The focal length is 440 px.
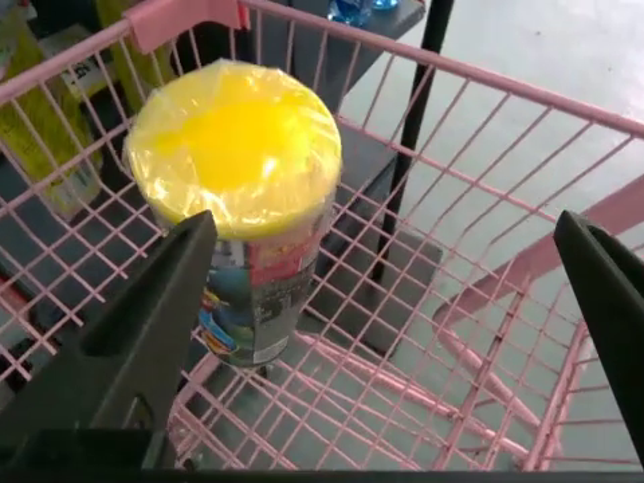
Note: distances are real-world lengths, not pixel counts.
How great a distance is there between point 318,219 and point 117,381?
103mm

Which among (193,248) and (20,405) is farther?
(193,248)

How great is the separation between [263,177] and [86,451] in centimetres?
10.0

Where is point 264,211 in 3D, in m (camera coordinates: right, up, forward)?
(-0.018, 0.010, 0.147)

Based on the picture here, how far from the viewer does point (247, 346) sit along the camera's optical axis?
28.0 centimetres

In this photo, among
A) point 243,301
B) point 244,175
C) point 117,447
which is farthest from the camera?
point 243,301

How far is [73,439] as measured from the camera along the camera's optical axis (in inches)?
2.55

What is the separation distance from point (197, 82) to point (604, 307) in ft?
0.491

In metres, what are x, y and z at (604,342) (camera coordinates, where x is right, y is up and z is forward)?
(0.064, -0.023, 0.095)

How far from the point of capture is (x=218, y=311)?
22.9 centimetres

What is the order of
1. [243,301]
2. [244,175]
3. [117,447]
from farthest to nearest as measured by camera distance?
1. [243,301]
2. [244,175]
3. [117,447]

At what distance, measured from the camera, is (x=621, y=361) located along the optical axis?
0.289 ft

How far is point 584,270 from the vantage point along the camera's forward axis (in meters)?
0.104

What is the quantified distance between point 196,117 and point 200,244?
0.205 feet

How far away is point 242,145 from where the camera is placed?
0.152 meters

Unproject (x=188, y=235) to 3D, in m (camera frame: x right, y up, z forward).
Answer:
(-0.032, 0.002, 0.110)

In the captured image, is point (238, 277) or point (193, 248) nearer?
point (193, 248)

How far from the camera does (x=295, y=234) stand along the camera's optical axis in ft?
0.527

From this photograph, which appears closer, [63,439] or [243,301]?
[63,439]

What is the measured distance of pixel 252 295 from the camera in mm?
199

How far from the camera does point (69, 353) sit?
0.259 feet
